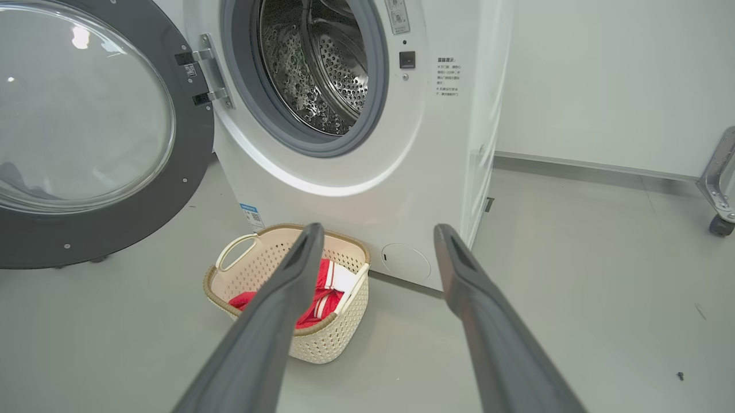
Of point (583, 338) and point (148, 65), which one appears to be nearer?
point (148, 65)

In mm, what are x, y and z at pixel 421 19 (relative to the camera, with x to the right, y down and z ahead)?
(72, -258, 346)

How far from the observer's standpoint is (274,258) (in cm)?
69.1

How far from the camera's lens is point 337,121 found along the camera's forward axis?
1.969ft

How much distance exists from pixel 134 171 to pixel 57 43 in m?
0.20

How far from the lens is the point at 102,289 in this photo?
2.582 ft

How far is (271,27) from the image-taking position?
556mm

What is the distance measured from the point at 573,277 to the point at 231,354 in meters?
0.79

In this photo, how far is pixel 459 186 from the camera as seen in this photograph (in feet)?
1.45

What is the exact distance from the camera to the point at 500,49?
0.51m

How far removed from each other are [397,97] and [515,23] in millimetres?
641

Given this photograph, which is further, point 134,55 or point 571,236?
point 571,236

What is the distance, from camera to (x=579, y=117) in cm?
82.8

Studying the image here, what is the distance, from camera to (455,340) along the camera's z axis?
550 mm

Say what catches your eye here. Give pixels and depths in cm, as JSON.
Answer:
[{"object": "white wall", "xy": [602, 74], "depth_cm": 74.7}]

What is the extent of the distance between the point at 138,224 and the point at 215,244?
1.310ft

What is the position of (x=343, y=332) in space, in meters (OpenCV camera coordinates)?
(-0.037, 0.196, 0.513)
